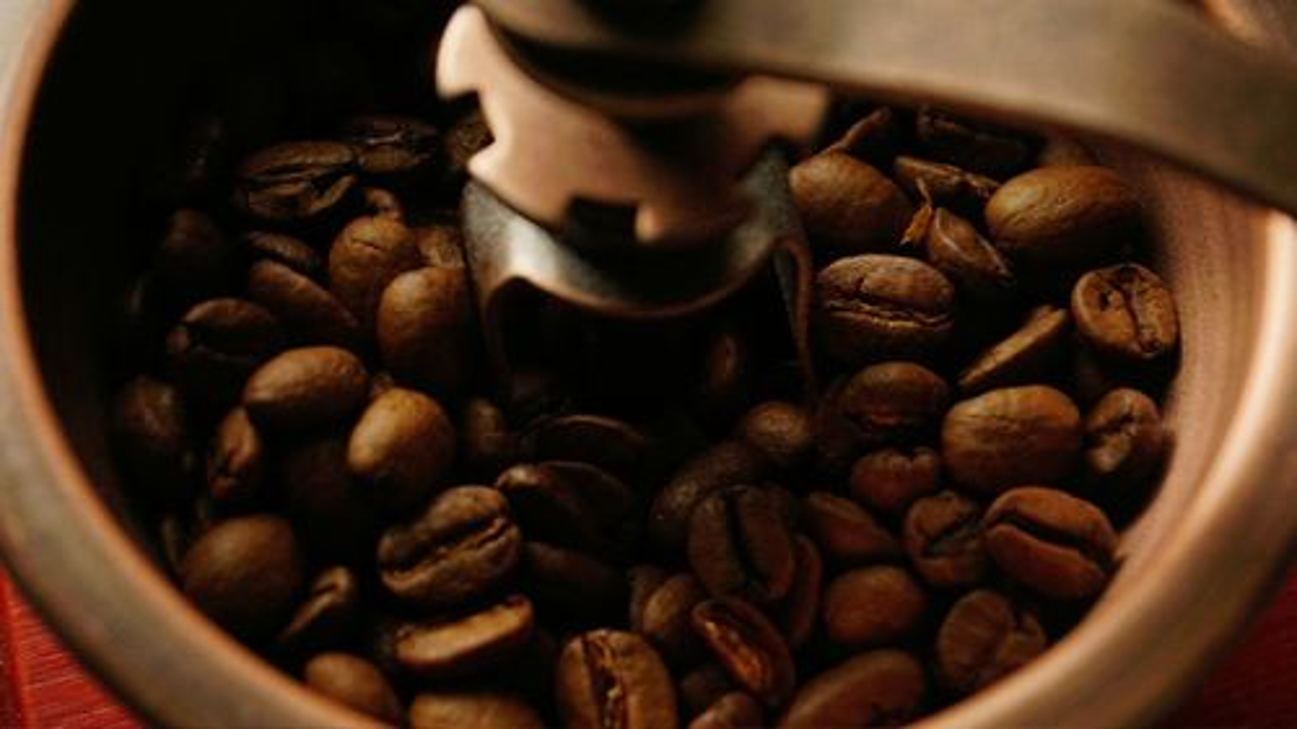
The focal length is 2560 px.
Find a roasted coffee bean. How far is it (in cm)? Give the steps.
Location: (859, 693)
Edges: (779, 719), (922, 675)
Span in the image = sqrt((922 - 779)^2 + (719 - 675)^2) = 150 px
True span ≈ 1.1 cm
Distance = focal length * true span / span in the image = 2560 * 1.1 / 150 = 18.8 cm
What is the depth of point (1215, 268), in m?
0.20
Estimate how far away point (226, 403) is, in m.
0.20
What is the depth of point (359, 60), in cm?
21.6
